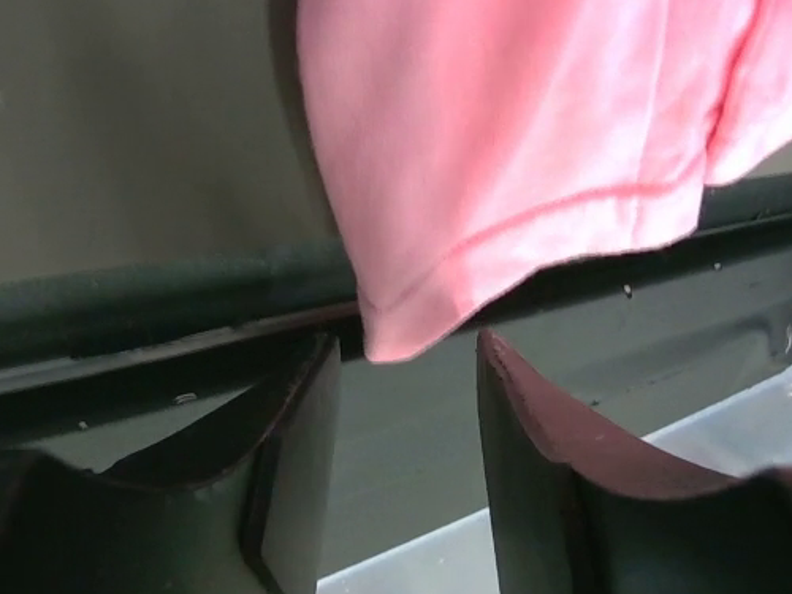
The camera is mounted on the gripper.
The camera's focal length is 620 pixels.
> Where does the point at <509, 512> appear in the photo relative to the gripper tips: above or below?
Below
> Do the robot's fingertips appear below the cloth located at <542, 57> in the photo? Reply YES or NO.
YES
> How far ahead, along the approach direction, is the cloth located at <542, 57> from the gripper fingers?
Approximately 2.1 cm
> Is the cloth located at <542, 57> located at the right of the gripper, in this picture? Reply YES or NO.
YES
